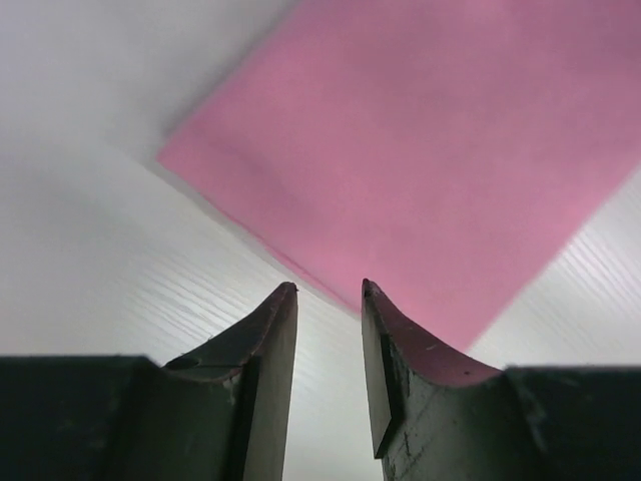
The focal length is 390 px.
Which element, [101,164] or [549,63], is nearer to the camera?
[101,164]

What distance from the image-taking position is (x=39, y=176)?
0.19 meters

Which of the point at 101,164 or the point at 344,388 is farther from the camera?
the point at 344,388

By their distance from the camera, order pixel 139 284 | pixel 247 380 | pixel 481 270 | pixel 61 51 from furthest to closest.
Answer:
pixel 481 270
pixel 139 284
pixel 61 51
pixel 247 380

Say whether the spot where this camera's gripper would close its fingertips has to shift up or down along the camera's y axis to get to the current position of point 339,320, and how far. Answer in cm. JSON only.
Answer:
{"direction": "down", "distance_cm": 3.1}

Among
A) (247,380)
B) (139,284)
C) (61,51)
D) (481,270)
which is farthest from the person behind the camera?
(481,270)

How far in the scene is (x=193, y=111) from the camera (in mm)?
195

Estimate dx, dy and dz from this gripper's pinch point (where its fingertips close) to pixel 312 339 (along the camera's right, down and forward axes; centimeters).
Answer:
(-0.9, 4.3, 10.0)

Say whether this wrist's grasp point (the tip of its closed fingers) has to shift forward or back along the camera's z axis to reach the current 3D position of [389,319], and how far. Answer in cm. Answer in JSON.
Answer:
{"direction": "back", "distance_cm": 4.7}

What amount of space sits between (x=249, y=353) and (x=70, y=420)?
5.0 cm

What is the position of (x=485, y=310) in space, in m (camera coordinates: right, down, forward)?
(0.111, 0.048, 0.272)

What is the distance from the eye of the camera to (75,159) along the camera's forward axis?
0.19m

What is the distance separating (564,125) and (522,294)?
0.377 ft

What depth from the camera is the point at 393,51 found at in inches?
8.11

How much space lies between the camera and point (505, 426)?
3.2 centimetres

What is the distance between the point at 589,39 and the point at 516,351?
0.693 ft

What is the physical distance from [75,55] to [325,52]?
11.7cm

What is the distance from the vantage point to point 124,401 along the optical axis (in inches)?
1.28

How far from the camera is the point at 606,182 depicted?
263 millimetres

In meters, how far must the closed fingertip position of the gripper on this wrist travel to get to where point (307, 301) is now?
0.09

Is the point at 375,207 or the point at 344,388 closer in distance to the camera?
the point at 375,207

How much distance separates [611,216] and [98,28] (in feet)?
1.08

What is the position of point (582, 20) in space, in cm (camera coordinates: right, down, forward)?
(14.9, -12.8, 22.5)

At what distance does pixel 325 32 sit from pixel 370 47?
0.082ft

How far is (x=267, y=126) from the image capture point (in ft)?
0.67

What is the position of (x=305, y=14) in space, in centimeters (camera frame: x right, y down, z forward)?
(-1.0, -11.2, 19.1)

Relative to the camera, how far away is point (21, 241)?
0.640ft
